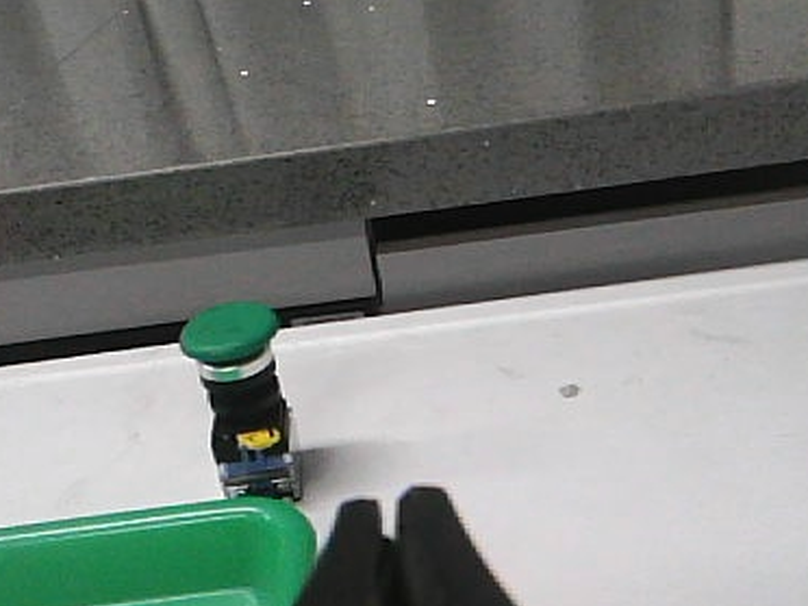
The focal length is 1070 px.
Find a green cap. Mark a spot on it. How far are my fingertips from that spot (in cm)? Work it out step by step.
Where the fingertips would meet: at (409, 576), depth ≈ 11.7 cm
Green cap: at (231, 331), depth ≈ 40.7 cm
Forward = object depth - fingertip depth = 40.7 - 11.7 = 29.0 cm
Right of the fingertips ≈ -6.0 cm
Down from the fingertips ≈ -1.4 cm
Distance = √(forward² + right² + down²) = √(29.0² + (-6.0)² + (-1.4)²) = 29.6 cm
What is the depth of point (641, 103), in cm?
50.5
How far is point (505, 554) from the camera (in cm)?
38.9
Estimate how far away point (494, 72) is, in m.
0.59
